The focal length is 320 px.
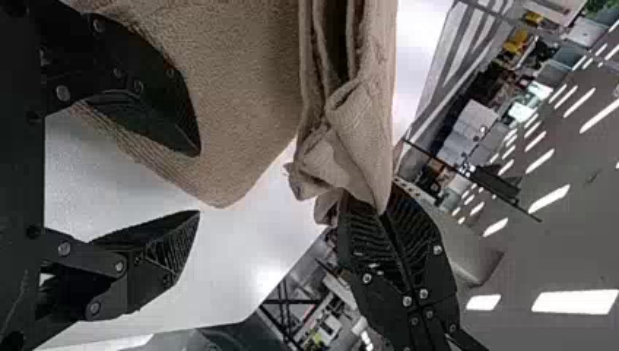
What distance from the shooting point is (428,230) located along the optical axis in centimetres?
18.2

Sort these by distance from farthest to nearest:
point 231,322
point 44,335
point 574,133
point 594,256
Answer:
1. point 574,133
2. point 594,256
3. point 231,322
4. point 44,335

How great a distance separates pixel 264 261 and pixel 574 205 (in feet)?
18.86

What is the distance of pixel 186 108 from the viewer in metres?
0.17

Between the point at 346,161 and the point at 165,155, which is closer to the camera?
the point at 346,161

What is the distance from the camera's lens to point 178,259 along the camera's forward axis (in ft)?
0.54

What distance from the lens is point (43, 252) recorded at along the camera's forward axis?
0.10 meters

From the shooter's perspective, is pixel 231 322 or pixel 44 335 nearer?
pixel 44 335

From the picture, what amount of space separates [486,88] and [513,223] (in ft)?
11.72

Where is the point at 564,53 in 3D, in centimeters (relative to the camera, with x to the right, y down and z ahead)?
(652.7, -309.5, 802.4)

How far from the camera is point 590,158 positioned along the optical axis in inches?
201.42

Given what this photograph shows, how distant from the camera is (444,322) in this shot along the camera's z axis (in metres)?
0.17

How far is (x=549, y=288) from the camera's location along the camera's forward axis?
3.89m

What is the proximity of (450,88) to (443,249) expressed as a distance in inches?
246.74

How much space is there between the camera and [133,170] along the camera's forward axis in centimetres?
19.0

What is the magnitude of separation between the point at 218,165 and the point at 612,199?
5.37 metres

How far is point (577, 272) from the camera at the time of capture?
3623mm

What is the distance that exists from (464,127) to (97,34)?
28.552ft

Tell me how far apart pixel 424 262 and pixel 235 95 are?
0.15 metres

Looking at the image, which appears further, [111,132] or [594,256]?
[594,256]

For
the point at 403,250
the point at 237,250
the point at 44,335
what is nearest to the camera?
the point at 44,335

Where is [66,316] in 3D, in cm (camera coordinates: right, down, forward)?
(-8.4, 4.9, 10.8)

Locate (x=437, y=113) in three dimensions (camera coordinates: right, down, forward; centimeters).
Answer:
(251.5, -119.8, 621.9)
